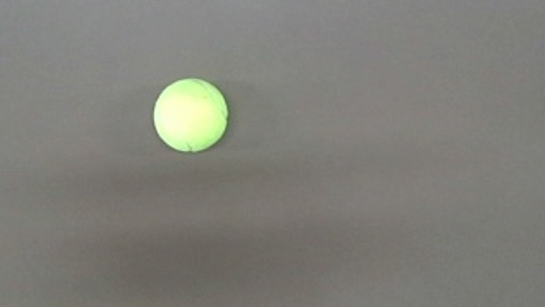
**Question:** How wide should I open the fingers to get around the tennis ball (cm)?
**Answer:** 6.8

